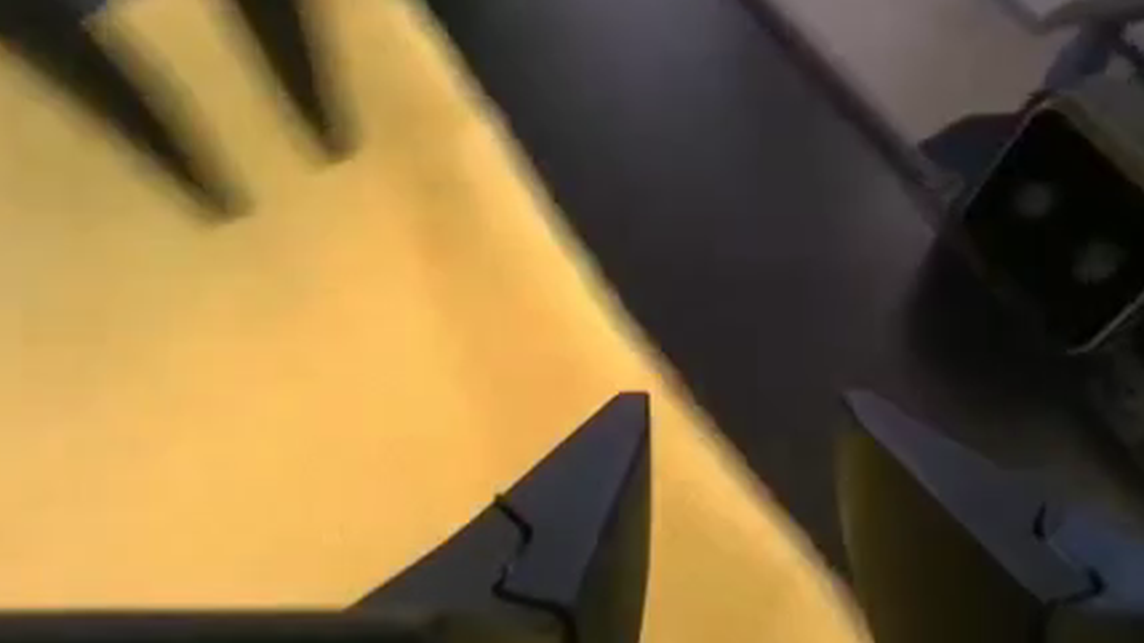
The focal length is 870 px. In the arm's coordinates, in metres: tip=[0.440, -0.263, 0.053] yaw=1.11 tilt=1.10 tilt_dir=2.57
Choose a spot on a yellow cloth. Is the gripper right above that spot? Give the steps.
Yellow cloth: at (161, 409)
Going straight down, the gripper lands at: (678, 579)
Offset right in the picture ≈ -0.088 m
Offset up in the picture ≈ 0.021 m
Picture right, in the arm's axes = (cos(yaw), sin(yaw)) = (cos(1.11), sin(1.11)) = (0.445, 0.896)
Picture up, in the arm's axes = (-sin(yaw), cos(yaw)) = (-0.896, 0.445)
Move = offset right * picture right + offset up * picture up = -0.088 * (0.445, 0.896) + 0.021 * (-0.896, 0.445) = (-0.058, -0.070) m
Target = tip + move = (0.440, -0.263) + (-0.058, -0.070) = (0.382, -0.333) m
Distance to move = sqrt((-0.058)^2 + (-0.070)^2) = 0.091 m
Lined up (within 0.02 m)? 0.091 >= 0.02, so no
